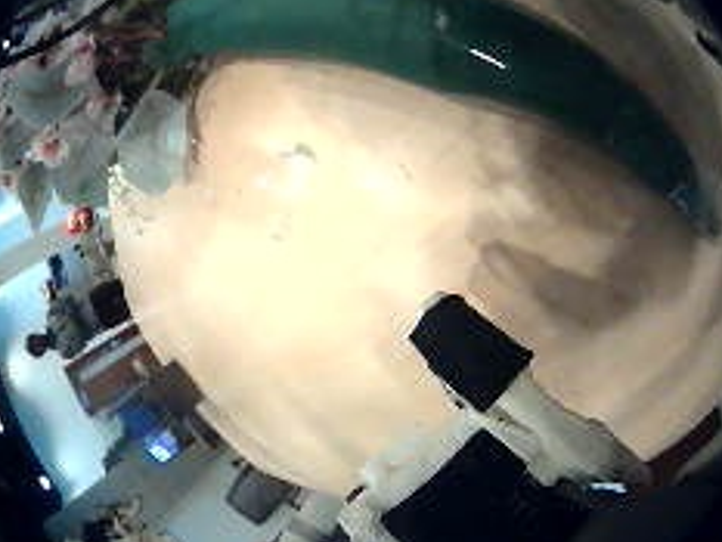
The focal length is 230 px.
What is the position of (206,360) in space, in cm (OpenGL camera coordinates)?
(-22.4, -13.4, -28.8)

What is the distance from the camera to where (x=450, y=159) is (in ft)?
0.24

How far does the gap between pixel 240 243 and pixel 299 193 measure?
2.49 inches

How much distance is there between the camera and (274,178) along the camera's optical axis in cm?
10.9

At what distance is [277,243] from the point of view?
0.12 m

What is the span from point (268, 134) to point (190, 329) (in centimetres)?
29.0

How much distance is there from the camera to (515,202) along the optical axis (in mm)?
70

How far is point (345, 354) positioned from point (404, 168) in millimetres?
108

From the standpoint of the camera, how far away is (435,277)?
94 millimetres

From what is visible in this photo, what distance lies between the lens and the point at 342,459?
0.725 ft

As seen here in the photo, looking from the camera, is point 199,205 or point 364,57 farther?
point 199,205

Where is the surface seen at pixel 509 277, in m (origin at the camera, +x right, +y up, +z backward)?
(0.057, -0.003, -0.080)

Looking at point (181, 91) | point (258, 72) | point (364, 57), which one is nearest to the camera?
point (364, 57)

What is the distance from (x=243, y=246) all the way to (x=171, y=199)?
10.9 centimetres

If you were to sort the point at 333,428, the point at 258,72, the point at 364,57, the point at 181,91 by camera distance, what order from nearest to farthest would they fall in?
the point at 364,57, the point at 258,72, the point at 181,91, the point at 333,428

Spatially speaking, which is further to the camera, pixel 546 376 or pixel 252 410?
pixel 252 410

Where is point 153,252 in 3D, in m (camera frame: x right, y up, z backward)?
(-0.272, 0.021, -0.240)

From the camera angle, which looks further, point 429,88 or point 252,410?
point 252,410

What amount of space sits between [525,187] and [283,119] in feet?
0.35

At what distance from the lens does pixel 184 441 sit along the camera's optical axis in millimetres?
993

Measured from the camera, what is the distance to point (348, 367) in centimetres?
14.1

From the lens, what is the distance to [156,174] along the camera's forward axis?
0.11 m

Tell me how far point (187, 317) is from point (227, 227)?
0.20m
